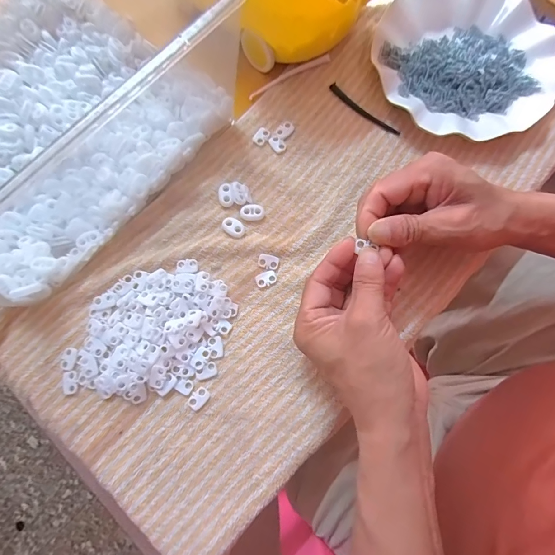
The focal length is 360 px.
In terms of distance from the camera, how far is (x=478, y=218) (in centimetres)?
25.5

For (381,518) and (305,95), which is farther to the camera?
(305,95)

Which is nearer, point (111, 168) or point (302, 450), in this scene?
point (302, 450)

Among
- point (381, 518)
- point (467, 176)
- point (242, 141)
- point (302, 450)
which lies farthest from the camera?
point (242, 141)

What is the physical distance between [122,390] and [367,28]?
436mm

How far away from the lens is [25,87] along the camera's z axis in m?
0.330

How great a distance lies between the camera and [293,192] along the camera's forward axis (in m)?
0.338

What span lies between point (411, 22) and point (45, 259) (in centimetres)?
42.3

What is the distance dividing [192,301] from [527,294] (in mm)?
352

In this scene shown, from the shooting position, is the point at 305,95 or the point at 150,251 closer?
the point at 150,251

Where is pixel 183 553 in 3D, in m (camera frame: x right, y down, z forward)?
(-0.071, 0.208, 0.267)

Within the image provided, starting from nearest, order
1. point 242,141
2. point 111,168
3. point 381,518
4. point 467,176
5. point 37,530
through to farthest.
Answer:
point 381,518, point 467,176, point 111,168, point 242,141, point 37,530

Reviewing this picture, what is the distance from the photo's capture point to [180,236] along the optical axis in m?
0.326

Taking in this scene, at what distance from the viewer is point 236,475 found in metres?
0.280

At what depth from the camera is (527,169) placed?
0.347 m

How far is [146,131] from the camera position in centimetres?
32.6

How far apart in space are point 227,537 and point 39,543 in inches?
27.74

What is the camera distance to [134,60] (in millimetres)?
354

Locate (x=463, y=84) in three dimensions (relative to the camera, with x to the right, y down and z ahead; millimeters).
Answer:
(185, -192, 354)

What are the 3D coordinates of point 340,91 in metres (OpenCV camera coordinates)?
(0.064, -0.189, 0.362)

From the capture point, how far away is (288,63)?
1.184 ft

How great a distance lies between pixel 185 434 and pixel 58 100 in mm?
322

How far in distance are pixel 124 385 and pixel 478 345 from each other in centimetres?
35.9
